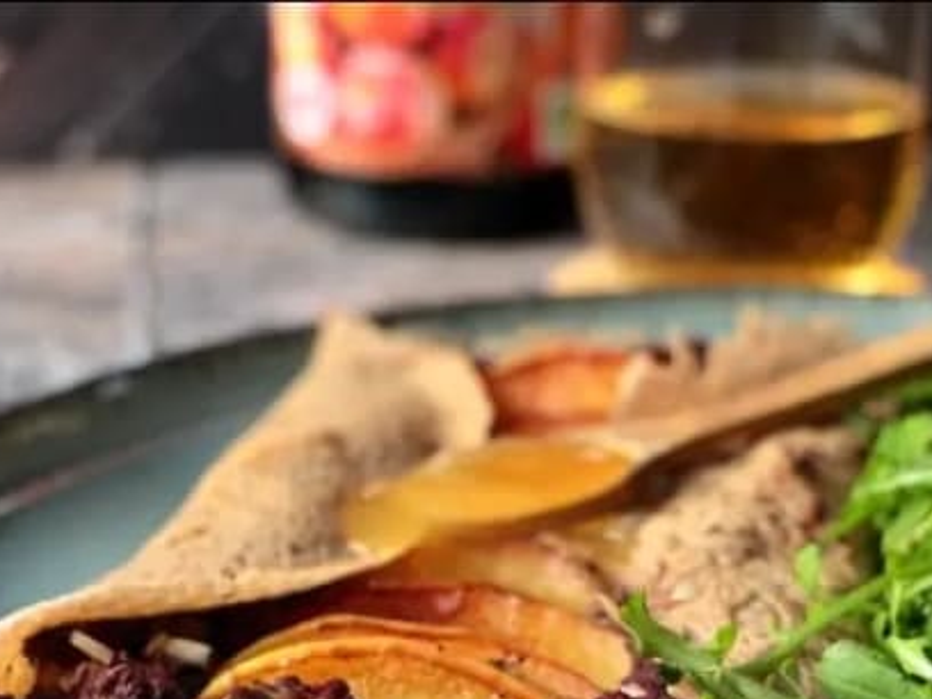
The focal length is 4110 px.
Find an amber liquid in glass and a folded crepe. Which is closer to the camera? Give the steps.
Amber liquid in glass: at (750, 167), depth ≈ 93.6 cm
Folded crepe: at (298, 556), depth ≈ 72.7 cm
Compare the depths: 72.7 < 93.6
Closer to the camera: folded crepe
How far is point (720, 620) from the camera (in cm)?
70.2
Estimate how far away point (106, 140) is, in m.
1.149
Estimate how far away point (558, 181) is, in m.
1.069
